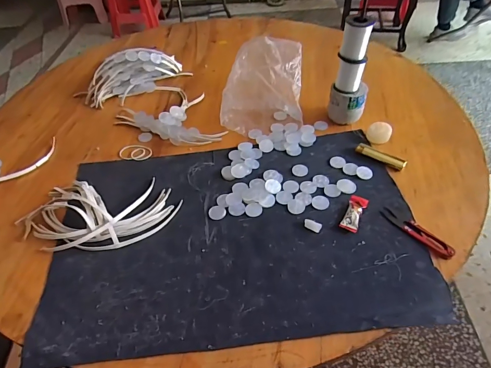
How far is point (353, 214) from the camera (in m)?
0.487
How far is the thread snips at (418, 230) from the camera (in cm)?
46.7
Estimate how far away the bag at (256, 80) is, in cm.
67.2
